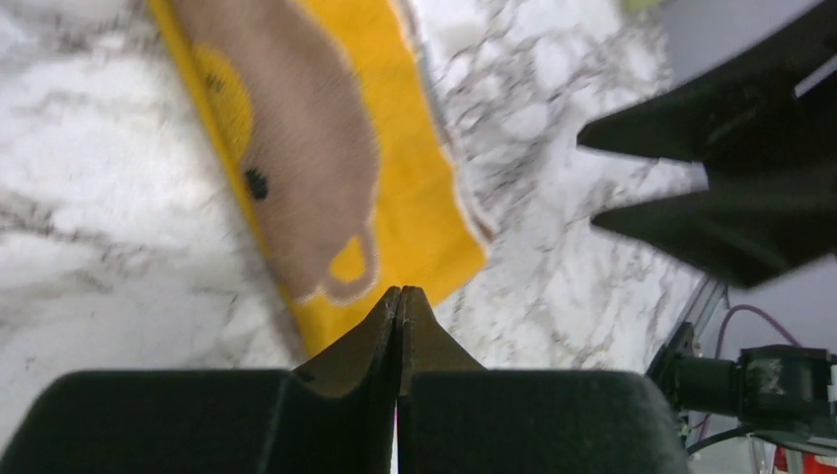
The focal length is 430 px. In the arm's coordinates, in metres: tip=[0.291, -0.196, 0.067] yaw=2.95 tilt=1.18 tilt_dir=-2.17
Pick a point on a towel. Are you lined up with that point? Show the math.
Towel: pixel (297, 68)
Where the gripper would land if lowered straight down: (329, 297)
Offset right in the image ≈ -0.023 m
Offset up in the image ≈ 0.092 m
Image right, in the arm's axes = (cos(yaw), sin(yaw)) = (cos(2.95), sin(2.95)) = (-0.982, 0.190)
Image up, in the arm's axes = (-sin(yaw), cos(yaw)) = (-0.190, -0.982)
Move = offset right × image right + offset up × image up = -0.023 × (-0.982, 0.190) + 0.092 × (-0.190, -0.982) = (0.005, -0.095) m
Goal = tip + move = (0.291, -0.196) + (0.005, -0.095) = (0.296, -0.291) m
Length of the move = √(0.005² + (-0.095)²) = 0.095 m
Lined up (within 0.02 m)? 0.095 ≥ 0.02, so no
